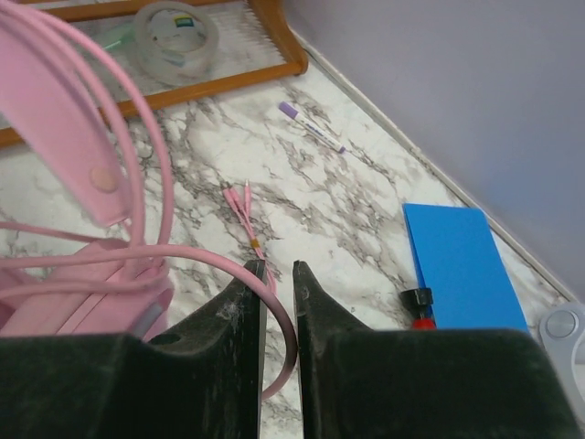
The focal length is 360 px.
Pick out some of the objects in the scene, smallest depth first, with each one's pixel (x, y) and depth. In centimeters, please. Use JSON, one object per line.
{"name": "clear tape roll", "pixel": [164, 54], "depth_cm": 46.1}
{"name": "gray plastic wrench", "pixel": [562, 328], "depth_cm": 51.6}
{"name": "purple and white marker", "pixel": [287, 109], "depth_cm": 56.1}
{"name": "brown wooden tray", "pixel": [270, 13], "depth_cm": 59.1}

